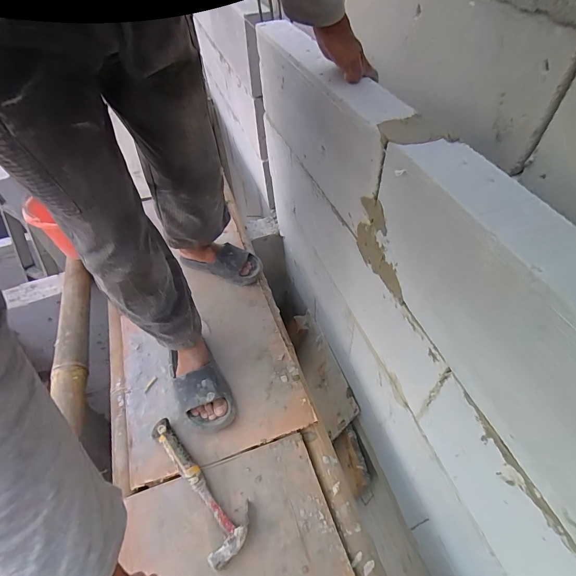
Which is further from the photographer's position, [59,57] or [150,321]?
[150,321]

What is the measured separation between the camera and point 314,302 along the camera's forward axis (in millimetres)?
1110

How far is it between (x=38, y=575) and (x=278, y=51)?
851 millimetres

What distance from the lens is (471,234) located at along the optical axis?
1.139 ft

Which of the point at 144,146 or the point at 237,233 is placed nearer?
the point at 144,146

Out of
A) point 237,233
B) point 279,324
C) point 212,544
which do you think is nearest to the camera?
point 212,544

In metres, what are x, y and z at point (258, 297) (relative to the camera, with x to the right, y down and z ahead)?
(-0.083, 0.026, 0.997)

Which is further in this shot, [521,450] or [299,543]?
[299,543]

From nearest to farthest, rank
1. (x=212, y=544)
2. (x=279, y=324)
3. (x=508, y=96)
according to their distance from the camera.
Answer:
(x=508, y=96) → (x=212, y=544) → (x=279, y=324)

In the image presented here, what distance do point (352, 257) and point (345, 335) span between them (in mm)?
269

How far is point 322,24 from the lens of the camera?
500 millimetres

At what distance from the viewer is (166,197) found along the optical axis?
750 millimetres

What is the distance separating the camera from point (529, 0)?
0.430 m

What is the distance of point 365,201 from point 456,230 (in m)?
0.202

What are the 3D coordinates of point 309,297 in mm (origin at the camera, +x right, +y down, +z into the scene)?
(71, 30, 1152)

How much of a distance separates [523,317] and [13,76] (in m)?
0.542

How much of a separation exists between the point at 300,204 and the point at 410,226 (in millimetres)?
496

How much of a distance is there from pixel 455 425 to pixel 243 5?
1.071 meters

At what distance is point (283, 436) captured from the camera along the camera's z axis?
73.0 cm

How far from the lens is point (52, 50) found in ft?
1.196

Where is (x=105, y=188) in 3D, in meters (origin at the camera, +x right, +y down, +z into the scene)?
(-0.227, -0.124, 0.438)

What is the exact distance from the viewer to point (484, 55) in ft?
1.664

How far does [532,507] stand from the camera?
0.377 metres
